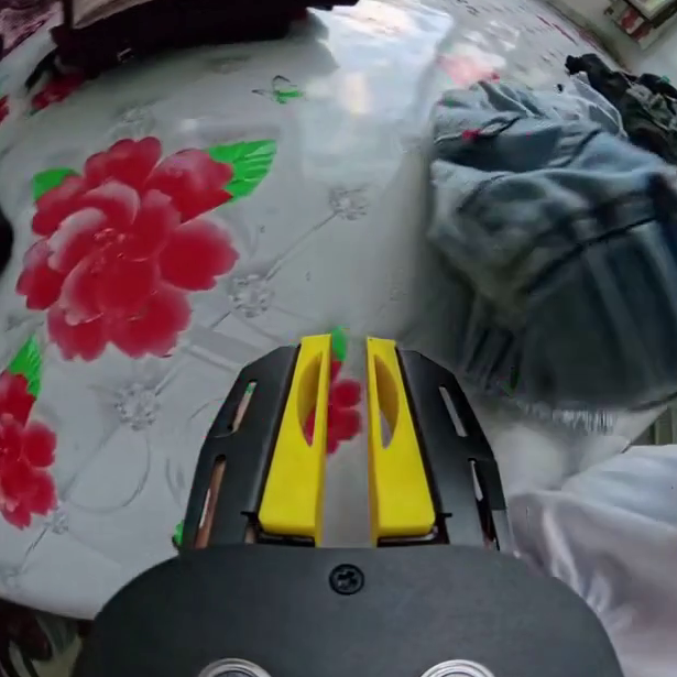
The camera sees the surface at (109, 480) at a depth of 7.0 inches.
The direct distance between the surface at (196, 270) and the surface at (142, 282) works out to 1.8 inches.
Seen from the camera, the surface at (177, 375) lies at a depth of 8.1 inches.
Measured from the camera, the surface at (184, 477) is 7.6 inches away.
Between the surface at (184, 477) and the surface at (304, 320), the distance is 5.8 inches.
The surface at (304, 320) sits 9.2 inches from the camera.
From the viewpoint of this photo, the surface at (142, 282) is 8.3 inches away.
